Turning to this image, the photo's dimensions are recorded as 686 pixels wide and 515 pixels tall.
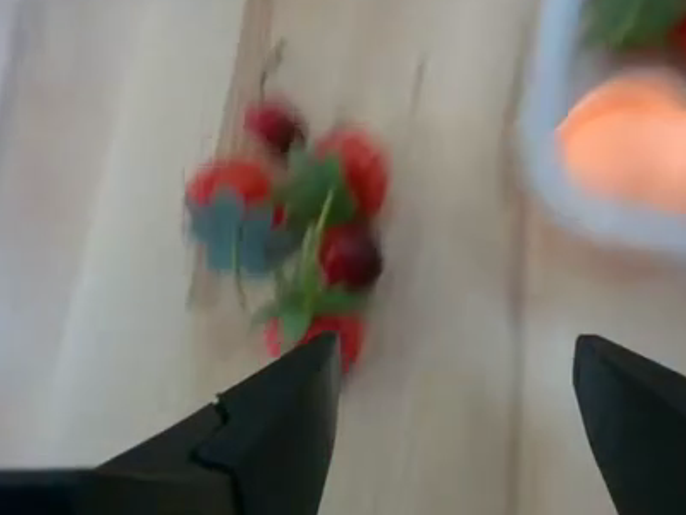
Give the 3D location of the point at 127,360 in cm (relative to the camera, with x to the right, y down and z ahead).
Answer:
(-8.0, 3.9, 21.8)

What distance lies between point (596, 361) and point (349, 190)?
0.12 meters

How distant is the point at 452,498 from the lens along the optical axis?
183 mm

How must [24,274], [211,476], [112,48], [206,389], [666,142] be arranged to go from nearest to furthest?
[211,476], [666,142], [206,389], [24,274], [112,48]

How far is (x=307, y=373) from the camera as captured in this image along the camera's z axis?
0.283ft

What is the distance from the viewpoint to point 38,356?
0.23 metres

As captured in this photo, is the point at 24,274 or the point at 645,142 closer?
the point at 645,142

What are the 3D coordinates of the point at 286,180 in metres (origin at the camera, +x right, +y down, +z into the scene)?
(-0.019, -0.027, 0.198)

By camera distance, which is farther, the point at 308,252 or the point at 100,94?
the point at 100,94

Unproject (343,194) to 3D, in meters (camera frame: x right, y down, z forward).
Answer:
(0.001, -0.022, 0.193)

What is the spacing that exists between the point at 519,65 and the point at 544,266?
0.286 ft

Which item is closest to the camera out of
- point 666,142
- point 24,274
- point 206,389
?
point 666,142

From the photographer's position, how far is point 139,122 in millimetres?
249

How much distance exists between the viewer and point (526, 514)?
0.581ft

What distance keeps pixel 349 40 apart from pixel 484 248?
111mm

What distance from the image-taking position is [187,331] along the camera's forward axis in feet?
0.71

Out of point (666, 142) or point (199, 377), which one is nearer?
point (666, 142)

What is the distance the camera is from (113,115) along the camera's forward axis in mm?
252

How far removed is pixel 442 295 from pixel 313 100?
10.0 centimetres

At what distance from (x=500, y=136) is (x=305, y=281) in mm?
99

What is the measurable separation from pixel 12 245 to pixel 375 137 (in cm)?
15.4

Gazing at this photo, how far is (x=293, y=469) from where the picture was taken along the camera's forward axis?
0.08m

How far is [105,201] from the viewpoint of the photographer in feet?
0.79
